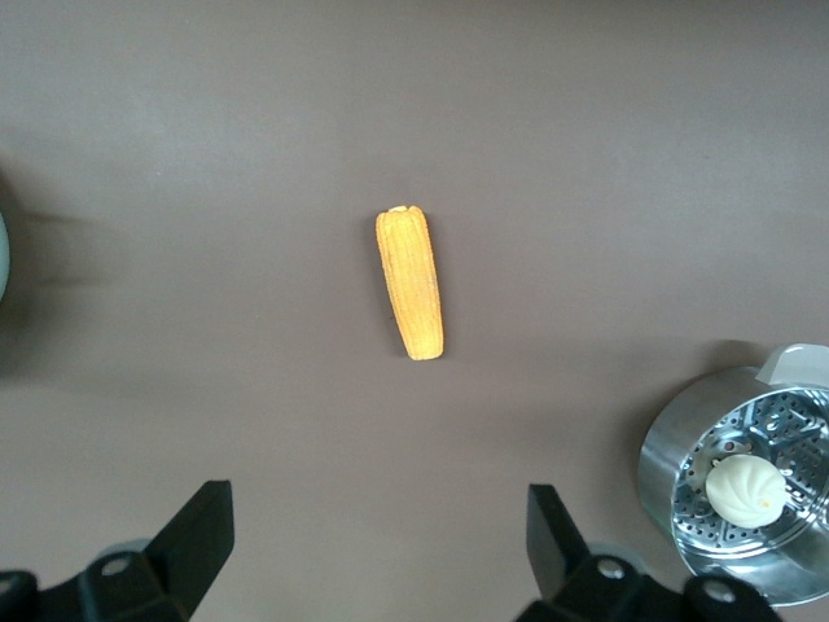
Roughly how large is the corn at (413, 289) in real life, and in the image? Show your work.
Actual size ≈ 15.3 cm
Endpoints: (397, 208), (427, 359)
Size in the image = √((427 - 397)² + (359 - 208)²) = 154 px
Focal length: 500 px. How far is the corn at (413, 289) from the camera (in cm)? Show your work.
Distance from the camera = focal length × actual size / size in the image = 500 × 15.3 / 154 = 49.7 cm
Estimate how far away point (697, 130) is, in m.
0.51
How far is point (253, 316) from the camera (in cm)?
52.8
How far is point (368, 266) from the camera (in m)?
0.52
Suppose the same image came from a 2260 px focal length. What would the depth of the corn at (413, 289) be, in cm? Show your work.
Distance from the camera = focal length × actual size / size in the image = 2260 × 15.3 / 154 = 224.5 cm
